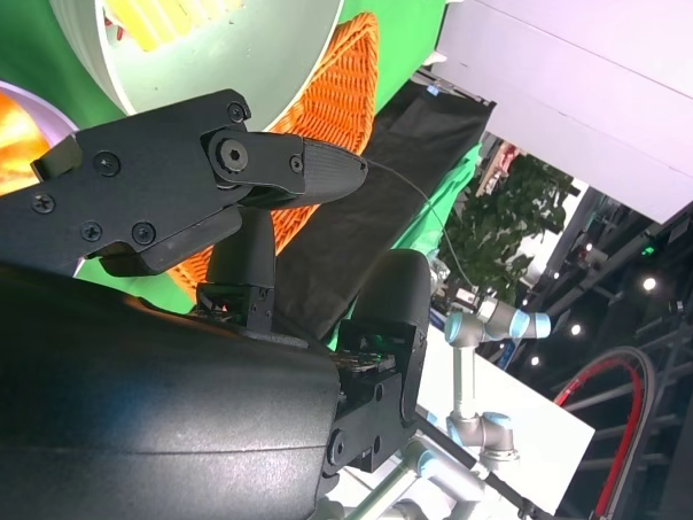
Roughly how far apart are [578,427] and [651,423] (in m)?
2.094

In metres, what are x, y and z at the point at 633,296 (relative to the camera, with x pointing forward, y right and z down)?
(4.506, 2.922, 0.374)

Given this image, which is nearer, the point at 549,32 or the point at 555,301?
the point at 549,32

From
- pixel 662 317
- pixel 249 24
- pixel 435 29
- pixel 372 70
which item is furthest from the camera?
pixel 662 317

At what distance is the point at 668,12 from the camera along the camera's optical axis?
1863 millimetres

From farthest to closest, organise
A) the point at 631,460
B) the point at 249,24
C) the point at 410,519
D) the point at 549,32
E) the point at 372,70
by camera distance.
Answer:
the point at 631,460 → the point at 549,32 → the point at 410,519 → the point at 372,70 → the point at 249,24

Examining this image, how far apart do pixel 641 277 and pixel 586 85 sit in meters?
3.093

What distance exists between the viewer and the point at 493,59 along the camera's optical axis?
2348 millimetres

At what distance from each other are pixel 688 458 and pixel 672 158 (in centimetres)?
212.6

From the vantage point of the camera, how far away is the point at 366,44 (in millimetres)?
466

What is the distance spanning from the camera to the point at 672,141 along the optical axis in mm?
2173

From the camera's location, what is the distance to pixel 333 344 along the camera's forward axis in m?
1.010

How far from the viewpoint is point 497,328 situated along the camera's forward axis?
1304 mm

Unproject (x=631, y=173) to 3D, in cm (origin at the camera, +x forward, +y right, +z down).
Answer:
(238.3, 153.4, -46.3)

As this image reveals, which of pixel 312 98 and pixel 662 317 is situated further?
pixel 662 317

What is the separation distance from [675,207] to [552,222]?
1668mm

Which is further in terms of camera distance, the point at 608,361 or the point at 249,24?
the point at 608,361

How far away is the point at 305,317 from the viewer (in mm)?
999

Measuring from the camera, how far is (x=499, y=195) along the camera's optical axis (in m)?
3.920

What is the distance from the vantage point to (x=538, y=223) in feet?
13.298

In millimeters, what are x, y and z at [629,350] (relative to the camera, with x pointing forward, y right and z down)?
(4071, 2599, 834)

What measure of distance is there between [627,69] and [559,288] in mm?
3143

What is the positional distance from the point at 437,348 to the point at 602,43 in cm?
160.8
